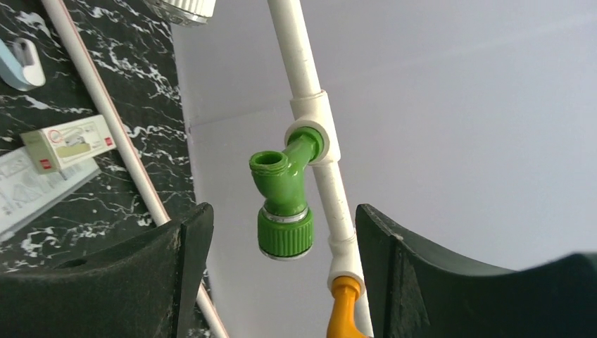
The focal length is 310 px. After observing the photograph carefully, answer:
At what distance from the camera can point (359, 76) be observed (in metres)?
0.69

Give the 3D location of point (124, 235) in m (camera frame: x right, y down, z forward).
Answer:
(-0.296, 0.108, 0.515)

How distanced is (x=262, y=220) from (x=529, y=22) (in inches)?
28.84

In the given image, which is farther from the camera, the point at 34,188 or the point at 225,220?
the point at 225,220

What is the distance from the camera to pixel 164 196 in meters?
0.63

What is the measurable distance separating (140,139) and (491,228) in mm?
726

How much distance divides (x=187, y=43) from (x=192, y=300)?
806 mm

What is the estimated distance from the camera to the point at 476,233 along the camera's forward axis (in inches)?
24.48

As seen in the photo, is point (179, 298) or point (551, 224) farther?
point (551, 224)

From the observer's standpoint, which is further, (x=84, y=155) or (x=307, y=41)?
(x=84, y=155)

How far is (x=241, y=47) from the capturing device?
754mm

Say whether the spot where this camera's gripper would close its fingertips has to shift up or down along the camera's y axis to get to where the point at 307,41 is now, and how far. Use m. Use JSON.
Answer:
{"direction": "up", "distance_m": 0.125}

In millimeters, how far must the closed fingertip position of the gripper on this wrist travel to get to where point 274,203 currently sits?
34

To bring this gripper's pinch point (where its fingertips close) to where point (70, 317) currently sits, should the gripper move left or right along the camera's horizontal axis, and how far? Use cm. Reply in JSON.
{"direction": "left", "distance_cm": 3.5}

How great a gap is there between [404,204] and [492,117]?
0.25 metres

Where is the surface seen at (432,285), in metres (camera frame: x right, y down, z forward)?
(0.029, 0.024, 0.065)

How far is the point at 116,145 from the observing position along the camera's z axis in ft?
1.70

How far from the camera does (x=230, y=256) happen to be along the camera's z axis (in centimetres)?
74.1

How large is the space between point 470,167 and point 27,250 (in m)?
0.74

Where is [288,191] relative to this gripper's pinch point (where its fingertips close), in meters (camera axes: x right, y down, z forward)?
(0.002, -0.007, 0.025)

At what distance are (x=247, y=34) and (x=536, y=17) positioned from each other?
62.6 cm

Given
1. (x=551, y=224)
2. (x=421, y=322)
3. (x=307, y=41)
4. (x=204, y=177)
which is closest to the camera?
(x=421, y=322)

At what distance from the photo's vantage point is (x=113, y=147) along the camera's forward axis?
47.8 cm

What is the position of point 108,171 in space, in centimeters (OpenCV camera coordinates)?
(-31.9, -0.1, 50.7)

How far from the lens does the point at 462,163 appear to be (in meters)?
0.63

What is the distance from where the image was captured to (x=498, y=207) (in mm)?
615

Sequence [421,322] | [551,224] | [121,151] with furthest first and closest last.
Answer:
[551,224], [121,151], [421,322]
